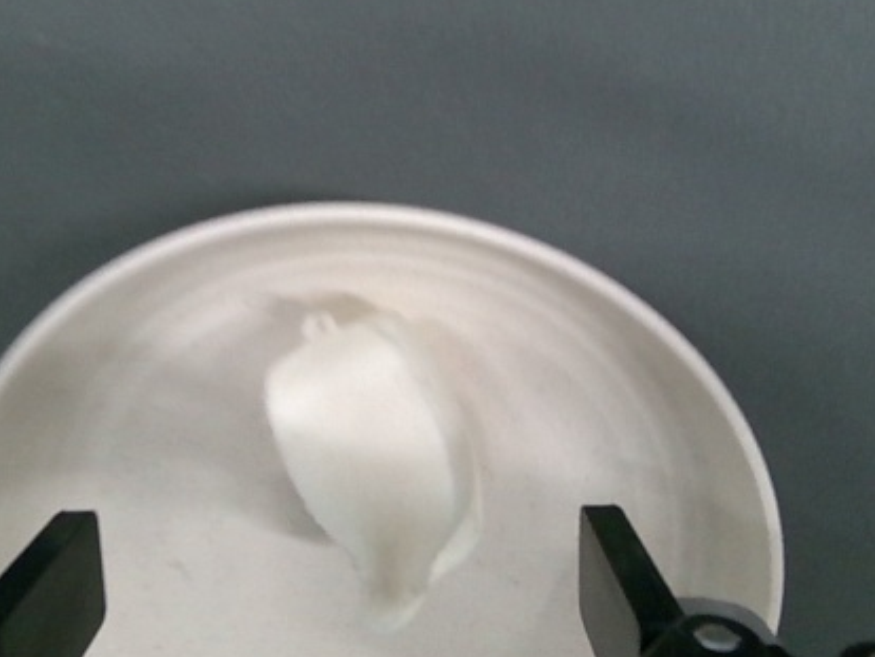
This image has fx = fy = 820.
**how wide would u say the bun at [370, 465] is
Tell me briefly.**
0.045 meters

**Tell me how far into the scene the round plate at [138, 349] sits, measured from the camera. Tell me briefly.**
Around 0.191 meters.

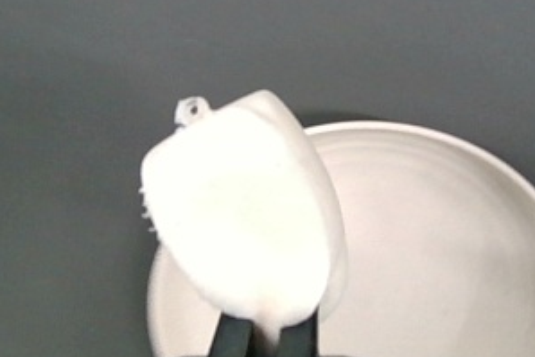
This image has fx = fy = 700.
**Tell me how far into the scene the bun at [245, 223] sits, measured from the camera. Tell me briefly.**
Around 0.159 meters.

